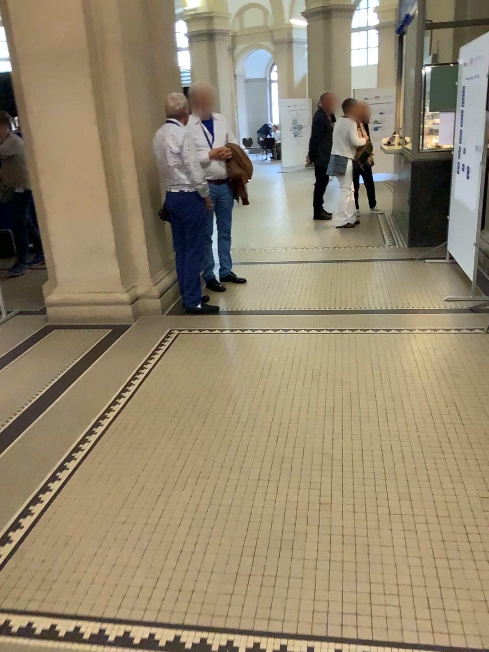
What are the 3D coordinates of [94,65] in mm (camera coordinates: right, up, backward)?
(-1060, 1837, -4048)

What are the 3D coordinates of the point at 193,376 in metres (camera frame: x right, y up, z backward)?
(-0.31, -0.31, -3.50)

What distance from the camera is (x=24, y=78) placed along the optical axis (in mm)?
4065

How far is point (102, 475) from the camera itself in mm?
2551

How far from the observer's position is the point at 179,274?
15.0 ft

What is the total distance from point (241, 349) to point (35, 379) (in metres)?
1.34

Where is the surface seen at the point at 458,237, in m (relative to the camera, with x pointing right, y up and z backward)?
(1.83, 0.76, -4.86)

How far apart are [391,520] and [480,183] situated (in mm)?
3160

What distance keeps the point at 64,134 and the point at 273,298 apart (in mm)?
2051

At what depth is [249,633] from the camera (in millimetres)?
1706

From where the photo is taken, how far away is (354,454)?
2.59 m

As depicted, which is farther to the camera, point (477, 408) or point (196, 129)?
point (196, 129)

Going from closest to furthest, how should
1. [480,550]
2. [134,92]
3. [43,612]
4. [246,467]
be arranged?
[43,612] → [480,550] → [246,467] → [134,92]

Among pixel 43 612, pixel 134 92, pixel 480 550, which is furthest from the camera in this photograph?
pixel 134 92

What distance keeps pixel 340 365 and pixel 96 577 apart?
2.00 metres

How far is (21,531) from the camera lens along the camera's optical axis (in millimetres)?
2225

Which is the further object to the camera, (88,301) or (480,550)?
(88,301)

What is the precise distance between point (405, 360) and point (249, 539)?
72.0 inches

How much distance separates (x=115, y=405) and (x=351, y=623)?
6.11 ft

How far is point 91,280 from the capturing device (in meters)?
4.55

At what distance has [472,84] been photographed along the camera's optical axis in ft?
13.9

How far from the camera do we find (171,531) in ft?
7.12

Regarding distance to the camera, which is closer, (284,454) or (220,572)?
(220,572)
